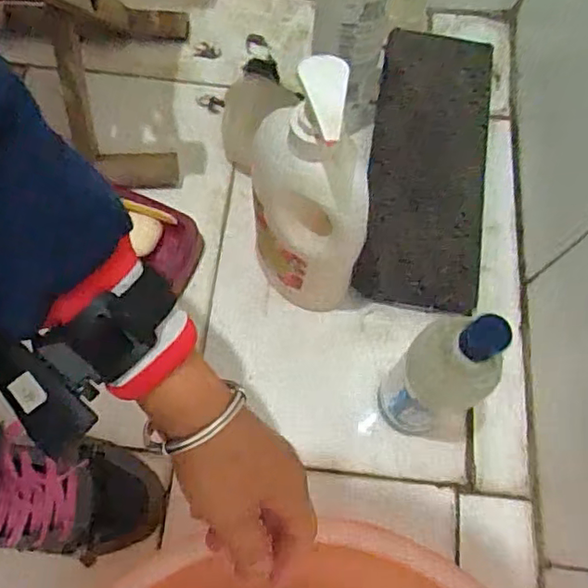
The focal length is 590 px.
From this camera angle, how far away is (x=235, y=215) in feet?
1.992

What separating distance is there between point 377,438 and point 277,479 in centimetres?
22.6

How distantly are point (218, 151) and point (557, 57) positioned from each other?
430 mm

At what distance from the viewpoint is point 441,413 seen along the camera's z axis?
425mm

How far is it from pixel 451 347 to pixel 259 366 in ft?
0.698

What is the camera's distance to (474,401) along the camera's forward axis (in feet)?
1.318

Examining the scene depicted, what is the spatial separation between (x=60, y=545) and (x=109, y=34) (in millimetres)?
521

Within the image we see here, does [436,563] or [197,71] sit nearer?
[436,563]

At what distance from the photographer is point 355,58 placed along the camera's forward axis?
1.752 ft

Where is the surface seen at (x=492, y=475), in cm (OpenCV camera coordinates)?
(17.1, 15.7, 51.5)

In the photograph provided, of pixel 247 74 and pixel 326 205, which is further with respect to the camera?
pixel 247 74

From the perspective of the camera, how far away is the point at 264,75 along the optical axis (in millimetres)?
643

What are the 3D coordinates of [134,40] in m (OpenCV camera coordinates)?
(-0.182, -0.288, 0.671)

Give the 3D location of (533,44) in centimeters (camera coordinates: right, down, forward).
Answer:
(28.4, -29.7, 70.5)

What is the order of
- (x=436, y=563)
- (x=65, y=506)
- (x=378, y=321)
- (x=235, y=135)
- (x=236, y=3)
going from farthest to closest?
1. (x=236, y=3)
2. (x=235, y=135)
3. (x=378, y=321)
4. (x=65, y=506)
5. (x=436, y=563)

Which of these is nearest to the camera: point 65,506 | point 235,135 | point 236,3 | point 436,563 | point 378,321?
point 436,563

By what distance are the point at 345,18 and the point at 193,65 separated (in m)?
0.240

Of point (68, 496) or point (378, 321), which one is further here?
point (378, 321)

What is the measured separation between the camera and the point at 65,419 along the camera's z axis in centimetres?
28.8

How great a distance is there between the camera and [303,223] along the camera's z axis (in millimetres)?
452

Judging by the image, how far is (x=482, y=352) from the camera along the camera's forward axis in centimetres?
36.0

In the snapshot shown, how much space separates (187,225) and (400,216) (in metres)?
0.208

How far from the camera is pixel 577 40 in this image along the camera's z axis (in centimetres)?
70.4
